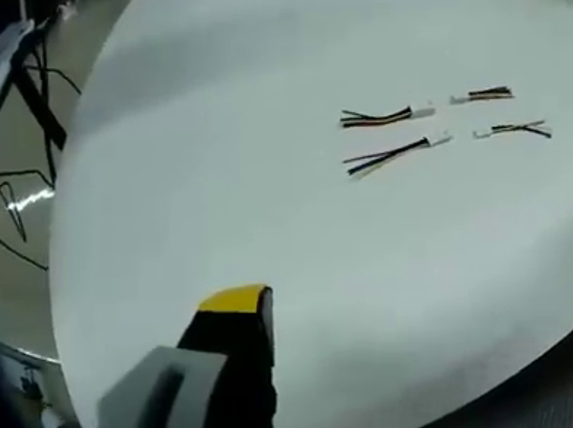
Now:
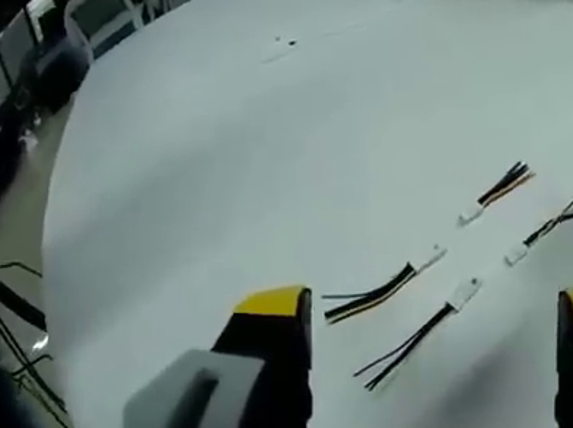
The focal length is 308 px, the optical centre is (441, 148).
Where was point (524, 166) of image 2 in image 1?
[507, 90]
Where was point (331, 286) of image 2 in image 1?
[351, 106]
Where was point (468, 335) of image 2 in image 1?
[432, 163]
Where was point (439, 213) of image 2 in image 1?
[440, 92]
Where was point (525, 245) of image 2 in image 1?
[491, 130]
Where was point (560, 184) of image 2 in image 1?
[531, 109]
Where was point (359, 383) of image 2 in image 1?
[345, 167]
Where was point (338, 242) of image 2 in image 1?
[366, 86]
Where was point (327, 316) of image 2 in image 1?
[342, 121]
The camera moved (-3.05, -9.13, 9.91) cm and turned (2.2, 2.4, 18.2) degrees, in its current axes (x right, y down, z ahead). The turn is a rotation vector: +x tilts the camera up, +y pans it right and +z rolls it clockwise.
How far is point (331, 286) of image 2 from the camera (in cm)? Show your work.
In image 1: (351, 106)
Lens distortion: too large to triangulate
Depth ~ 18.3 cm
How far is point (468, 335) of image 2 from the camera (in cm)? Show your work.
In image 1: (432, 163)
Lens distortion: too large to triangulate
Depth ~ 16.8 cm
